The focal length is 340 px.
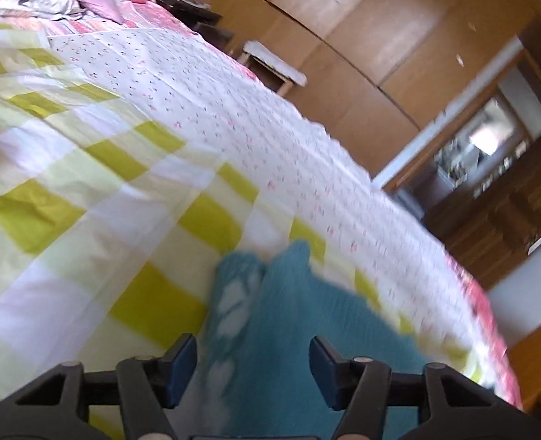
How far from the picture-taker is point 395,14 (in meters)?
1.646

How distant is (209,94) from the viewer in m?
0.597

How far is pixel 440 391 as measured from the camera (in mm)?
72

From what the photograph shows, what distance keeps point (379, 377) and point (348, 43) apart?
207.7 centimetres

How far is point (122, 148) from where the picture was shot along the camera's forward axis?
292 mm

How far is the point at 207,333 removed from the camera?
19.8 cm

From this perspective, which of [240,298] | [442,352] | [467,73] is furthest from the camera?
[467,73]

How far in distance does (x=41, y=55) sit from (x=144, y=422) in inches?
18.24

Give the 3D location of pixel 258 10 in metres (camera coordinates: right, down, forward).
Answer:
(-0.055, -1.289, 1.777)

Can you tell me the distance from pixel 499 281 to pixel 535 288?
0.317 metres

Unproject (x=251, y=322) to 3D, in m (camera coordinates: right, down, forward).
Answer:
(-0.012, 0.066, 0.211)

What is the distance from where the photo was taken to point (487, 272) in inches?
86.32

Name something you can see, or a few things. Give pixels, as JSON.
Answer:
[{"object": "teal garment", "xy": [297, 312]}]

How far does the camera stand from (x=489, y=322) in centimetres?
98.2

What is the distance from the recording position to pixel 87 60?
40.8 cm

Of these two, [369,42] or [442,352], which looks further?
[369,42]

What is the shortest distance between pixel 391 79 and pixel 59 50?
1899 mm

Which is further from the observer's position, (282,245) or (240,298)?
(282,245)
